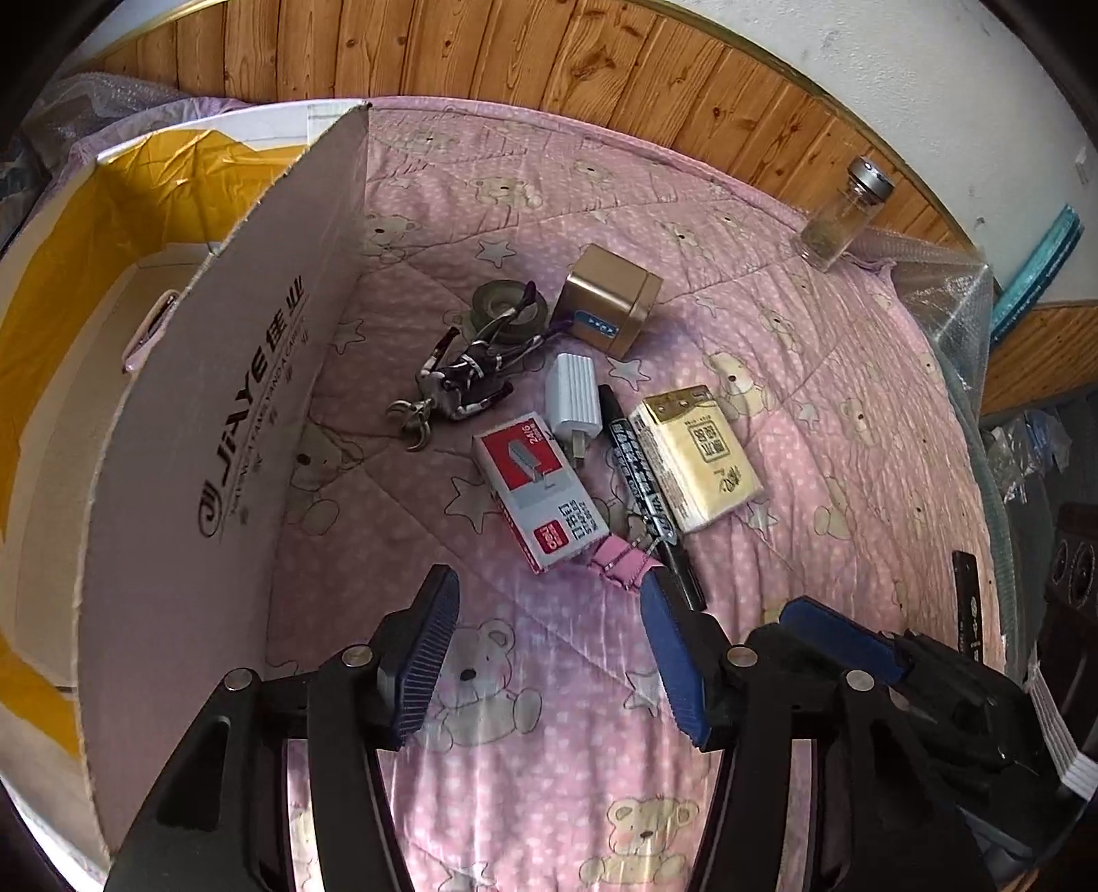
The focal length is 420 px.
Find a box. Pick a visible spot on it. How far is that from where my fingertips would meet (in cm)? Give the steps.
Where the fingertips would meet: pixel (548, 575), depth ≈ 13.1 cm
Box: pixel (554, 521), depth ≈ 18.8 cm
Ahead = object depth - fingertip depth = 18.8 - 13.1 = 5.7 cm
Right of the fingertips ≈ 0.3 cm
Down from the fingertips ≈ -1.0 cm
Distance = √(ahead² + right² + down²) = √(5.7² + 0.3² + (-1.0)²) = 5.8 cm
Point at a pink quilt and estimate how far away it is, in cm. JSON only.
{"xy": [550, 769], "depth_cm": 15.4}
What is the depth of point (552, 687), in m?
0.171
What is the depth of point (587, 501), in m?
0.196
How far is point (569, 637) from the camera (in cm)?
18.3
